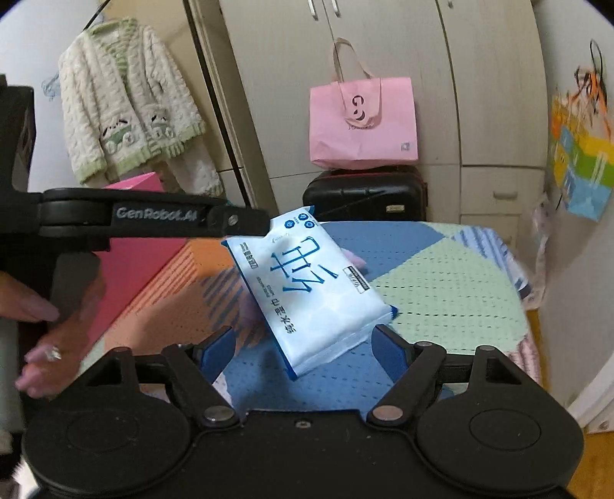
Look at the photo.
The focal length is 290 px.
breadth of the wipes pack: 0.069 m.
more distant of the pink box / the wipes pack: The pink box.
